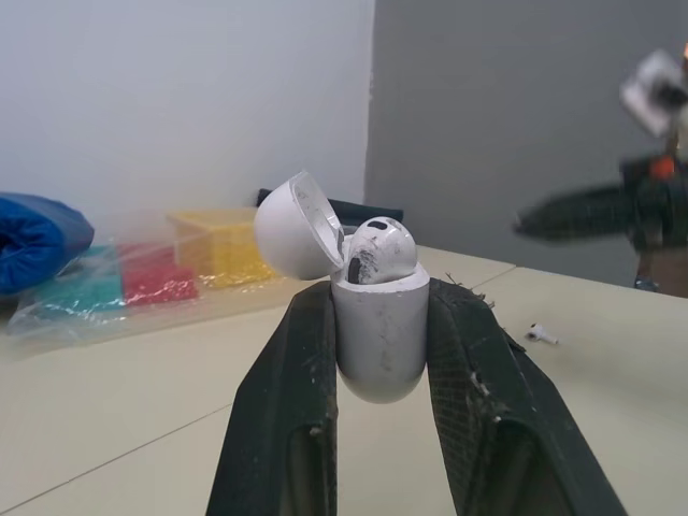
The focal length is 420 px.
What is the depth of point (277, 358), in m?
0.07
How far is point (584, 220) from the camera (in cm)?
25.4
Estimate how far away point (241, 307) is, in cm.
43.6
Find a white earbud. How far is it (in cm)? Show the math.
Pixel: (383, 255)
Edges: (349, 251), (416, 251)
Size in pixels = 416 - 349 = 67 px
Physical size ≈ 1.3 cm
Distance = focal length × physical size / size in pixels = 420 × 1.3 / 67 = 8.1 cm
